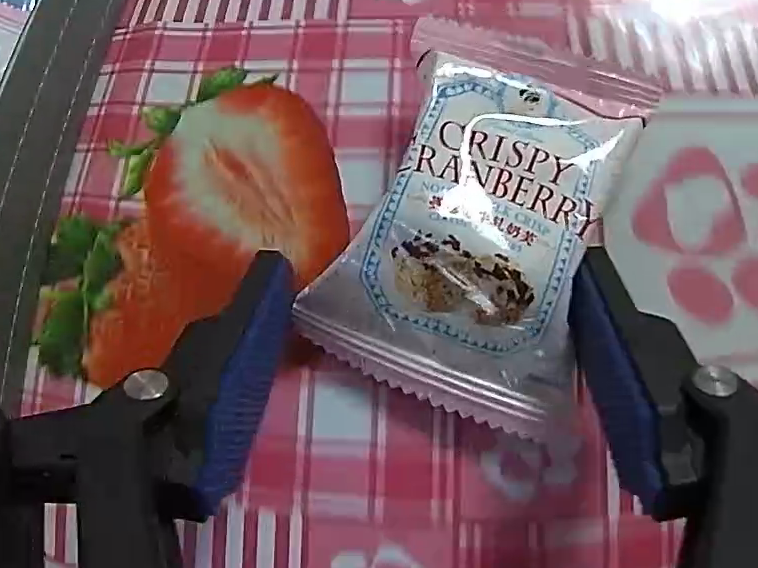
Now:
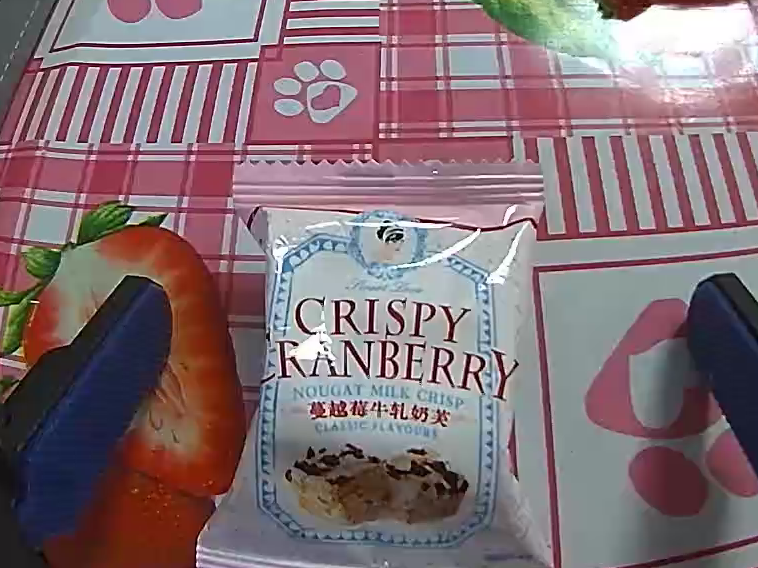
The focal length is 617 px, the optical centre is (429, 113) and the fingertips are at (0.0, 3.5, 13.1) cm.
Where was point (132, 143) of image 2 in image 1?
[245, 21]
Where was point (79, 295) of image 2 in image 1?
[199, 141]
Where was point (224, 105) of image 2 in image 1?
out of view
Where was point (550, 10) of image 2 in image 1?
out of view
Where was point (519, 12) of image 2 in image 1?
out of view
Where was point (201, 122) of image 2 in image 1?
[306, 4]
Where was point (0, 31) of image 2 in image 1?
out of view
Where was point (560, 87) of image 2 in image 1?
out of view
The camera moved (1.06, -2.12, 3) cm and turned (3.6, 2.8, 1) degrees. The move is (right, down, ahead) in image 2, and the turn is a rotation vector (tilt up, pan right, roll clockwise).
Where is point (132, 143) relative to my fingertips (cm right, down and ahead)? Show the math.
Match in image 1: (245, 21)
Lens distortion: too large to triangulate
Estimated depth ≈ 13.4 cm
Right of the camera ≈ -7.0 cm
Down from the camera ≈ 0.7 cm
From the fingertips = (right, down, depth) - fingertips = (-7.0, 0.7, 13.4) - (0.0, 3.5, 13.1) = (-7.0, -2.8, 0.3) cm
Between the fingers? no
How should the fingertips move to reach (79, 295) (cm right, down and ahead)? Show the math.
Match in image 1: (199, 141)
Lens distortion: too large to triangulate
Estimated depth ≈ 11.2 cm
Right of the camera ≈ -7.5 cm
Down from the camera ≈ 3.9 cm
From the fingertips = (right, down, depth) - fingertips = (-7.5, 3.9, 11.2) - (0.0, 3.5, 13.1) = (-7.5, 0.4, -1.9) cm
Between the fingers? no
